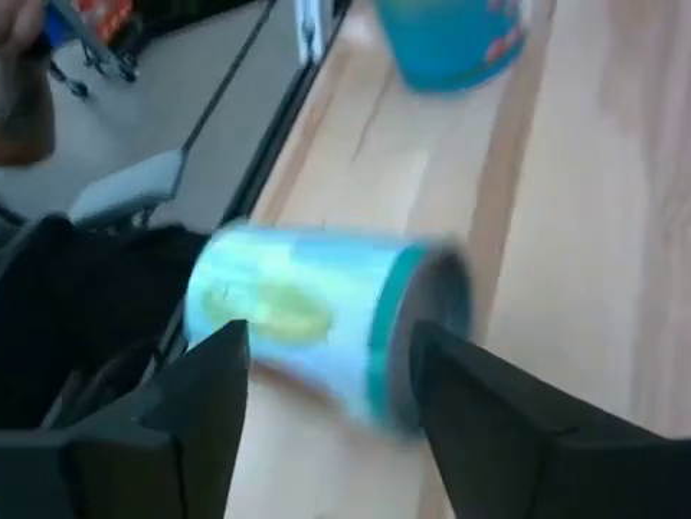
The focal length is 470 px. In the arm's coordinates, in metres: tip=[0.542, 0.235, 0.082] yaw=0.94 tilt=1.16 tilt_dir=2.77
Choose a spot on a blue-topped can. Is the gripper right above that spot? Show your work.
Blue-topped can: at (455, 38)
Spot straight below the gripper: (351, 360)
Error right in the picture ~ 0.058 m
Error up in the picture ~ 0.166 m
Picture right, in the arm's axes = (cos(yaw), sin(yaw)) = (cos(0.94), sin(0.94)) = (0.590, 0.808)
Picture up, in the arm's axes = (-sin(yaw), cos(yaw)) = (-0.808, 0.590)
Move = error right * picture right + error up * picture up = 0.058 * (0.590, 0.808) + 0.166 * (-0.808, 0.590) = (-0.100, 0.145) m
New position = tip + move = (0.542, 0.235) + (-0.100, 0.145) = (0.442, 0.380) m
Distance to move = sqrt((-0.100)**2 + 0.145**2) = 0.176 m
Lined up (within 0.02 m)? 0.176 >= 0.02, so no
